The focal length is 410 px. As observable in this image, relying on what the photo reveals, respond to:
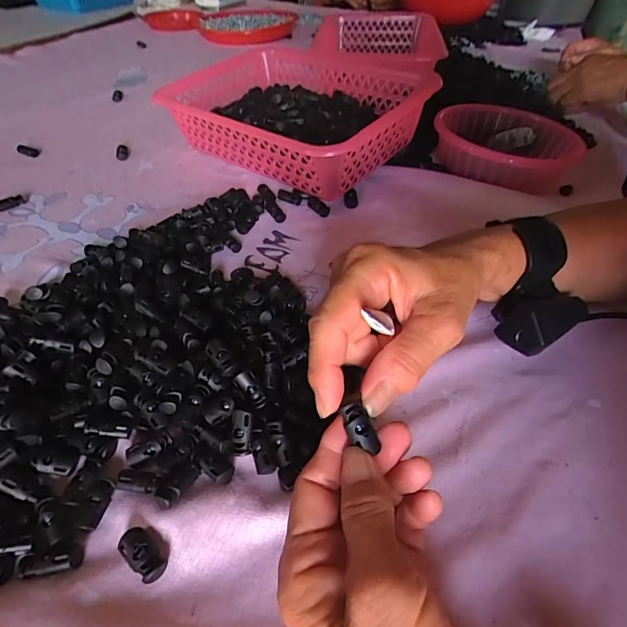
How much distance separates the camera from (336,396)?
19.7 centimetres

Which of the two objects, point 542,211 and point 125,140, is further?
point 125,140

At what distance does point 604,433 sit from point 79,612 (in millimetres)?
317

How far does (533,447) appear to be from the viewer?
26.2 centimetres

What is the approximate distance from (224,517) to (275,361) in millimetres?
101

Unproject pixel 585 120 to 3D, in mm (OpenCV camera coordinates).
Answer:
(419, -298, 627)

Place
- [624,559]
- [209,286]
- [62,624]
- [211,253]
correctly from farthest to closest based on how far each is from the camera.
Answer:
[211,253] → [209,286] → [624,559] → [62,624]

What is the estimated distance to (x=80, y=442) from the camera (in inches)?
9.90

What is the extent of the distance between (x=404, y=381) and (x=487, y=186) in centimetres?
33.6

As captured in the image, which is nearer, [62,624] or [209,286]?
[62,624]

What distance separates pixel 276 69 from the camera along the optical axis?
1.900 ft

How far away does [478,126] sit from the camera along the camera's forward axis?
54.1 cm

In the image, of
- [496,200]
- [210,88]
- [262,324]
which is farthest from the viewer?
[210,88]

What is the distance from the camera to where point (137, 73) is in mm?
734

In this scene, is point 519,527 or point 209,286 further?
point 209,286

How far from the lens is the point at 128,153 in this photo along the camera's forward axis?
0.529 m

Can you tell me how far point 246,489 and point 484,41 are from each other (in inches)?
40.53

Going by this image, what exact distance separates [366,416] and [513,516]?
4.49 inches

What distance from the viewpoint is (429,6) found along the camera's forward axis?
2.686 feet

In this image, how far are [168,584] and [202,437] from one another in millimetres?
77

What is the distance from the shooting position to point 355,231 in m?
0.420

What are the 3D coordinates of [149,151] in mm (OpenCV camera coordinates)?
(-217, -215, 540)

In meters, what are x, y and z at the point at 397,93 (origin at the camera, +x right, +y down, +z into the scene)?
(0.104, -0.272, 0.503)
